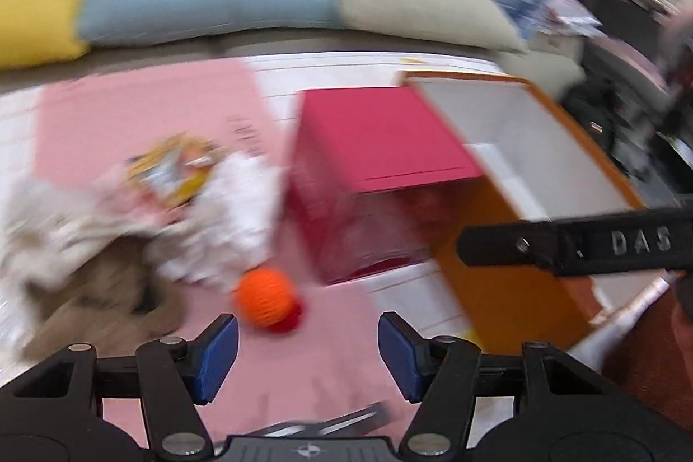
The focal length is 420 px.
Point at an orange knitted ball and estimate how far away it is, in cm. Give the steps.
Location: (266, 297)
Endpoints: (252, 270), (278, 322)
Size in pixels = √((278 − 252)² + (322 − 270)²) = 58 px
True size ≈ 4.3 cm
Distance = focal length × true size / size in pixels = 420 × 4.3 / 58 = 31.1 cm
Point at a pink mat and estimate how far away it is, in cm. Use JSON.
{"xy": [144, 117], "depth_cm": 44.5}
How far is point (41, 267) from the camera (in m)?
0.249
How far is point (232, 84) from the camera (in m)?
0.509
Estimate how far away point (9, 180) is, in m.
0.357
